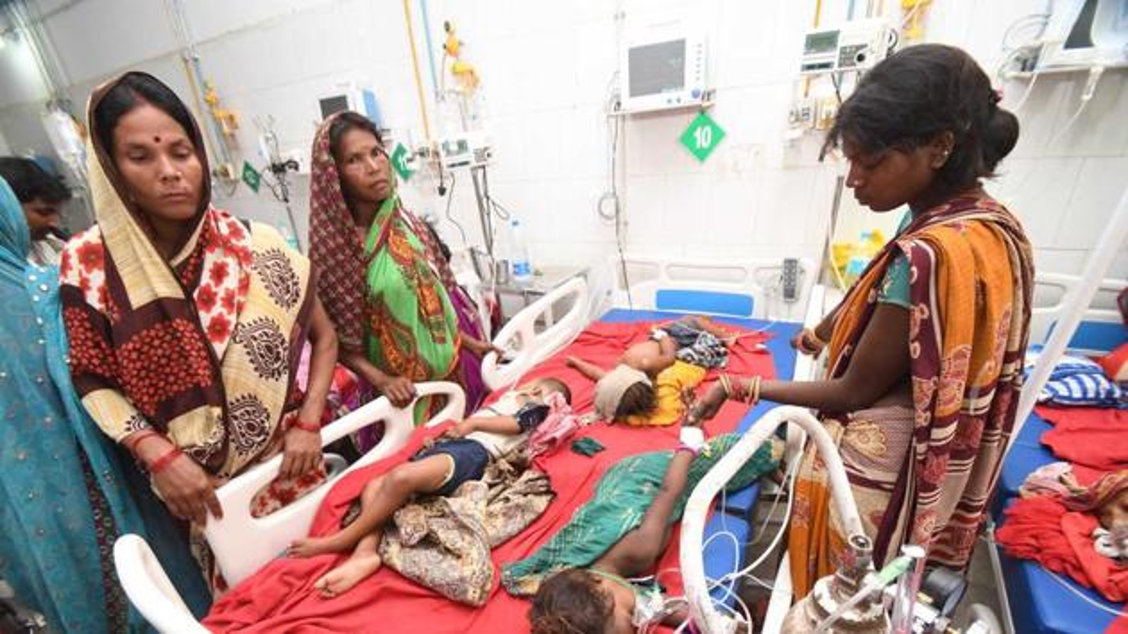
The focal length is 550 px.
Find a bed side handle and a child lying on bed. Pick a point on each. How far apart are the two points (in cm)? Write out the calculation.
Bed side handle: pixel (298, 516), depth ≈ 125.9 cm
Child lying on bed: pixel (432, 479), depth ≈ 129.7 cm
Difference across the image ≈ 30.7 cm
Depth difference = 129.7 - 125.9 = 3.8 cm
Distance = √(difference across the image² + depth difference²) = √(30.7² + 3.8²) = 30.9 cm
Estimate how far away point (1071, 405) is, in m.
1.577
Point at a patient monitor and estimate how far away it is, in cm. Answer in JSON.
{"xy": [663, 67], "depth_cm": 204.6}
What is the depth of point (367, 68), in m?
2.784
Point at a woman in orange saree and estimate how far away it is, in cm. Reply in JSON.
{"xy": [917, 325], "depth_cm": 88.6}
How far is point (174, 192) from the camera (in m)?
1.014
